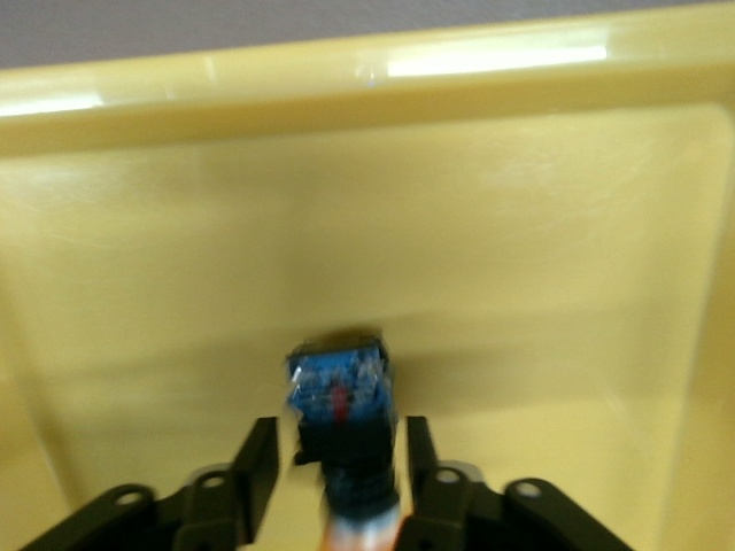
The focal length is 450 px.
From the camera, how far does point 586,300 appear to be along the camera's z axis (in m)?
0.17

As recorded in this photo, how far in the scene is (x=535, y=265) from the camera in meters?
0.17

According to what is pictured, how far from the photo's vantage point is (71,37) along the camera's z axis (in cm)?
14.6

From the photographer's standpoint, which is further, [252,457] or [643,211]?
[643,211]

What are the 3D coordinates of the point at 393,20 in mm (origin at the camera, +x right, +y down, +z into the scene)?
(7, -81, 139)

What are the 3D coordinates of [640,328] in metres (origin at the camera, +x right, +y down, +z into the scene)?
(0.105, 0.020, 0.171)

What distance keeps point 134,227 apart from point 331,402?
0.10m

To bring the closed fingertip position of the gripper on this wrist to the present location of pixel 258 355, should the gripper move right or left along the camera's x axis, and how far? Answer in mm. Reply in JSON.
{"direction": "left", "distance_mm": 35}

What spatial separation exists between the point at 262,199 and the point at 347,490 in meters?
0.11

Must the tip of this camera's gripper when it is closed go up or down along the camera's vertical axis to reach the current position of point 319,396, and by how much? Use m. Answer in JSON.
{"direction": "up", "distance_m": 0.021}

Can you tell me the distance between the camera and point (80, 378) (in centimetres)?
19.2

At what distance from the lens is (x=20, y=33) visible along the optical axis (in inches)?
5.78

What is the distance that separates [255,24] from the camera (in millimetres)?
142

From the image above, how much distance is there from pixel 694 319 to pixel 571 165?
79mm

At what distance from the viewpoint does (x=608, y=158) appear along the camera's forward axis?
0.493 feet

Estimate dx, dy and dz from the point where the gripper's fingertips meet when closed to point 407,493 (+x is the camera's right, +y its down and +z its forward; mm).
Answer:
(26, 32, 24)

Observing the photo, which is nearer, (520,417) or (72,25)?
(72,25)

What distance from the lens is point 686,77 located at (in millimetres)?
127

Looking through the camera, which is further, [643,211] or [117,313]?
[117,313]

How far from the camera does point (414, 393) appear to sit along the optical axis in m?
0.19

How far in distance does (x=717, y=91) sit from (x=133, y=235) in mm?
203

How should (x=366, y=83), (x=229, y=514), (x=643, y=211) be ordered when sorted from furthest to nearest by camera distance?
(x=643, y=211) > (x=366, y=83) > (x=229, y=514)

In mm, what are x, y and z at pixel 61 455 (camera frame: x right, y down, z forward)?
(-145, 84, 207)

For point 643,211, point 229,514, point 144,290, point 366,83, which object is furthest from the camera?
point 144,290

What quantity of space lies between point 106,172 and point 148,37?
5.0 centimetres

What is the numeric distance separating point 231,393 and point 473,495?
116mm

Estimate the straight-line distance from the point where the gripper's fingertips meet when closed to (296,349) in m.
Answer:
0.04
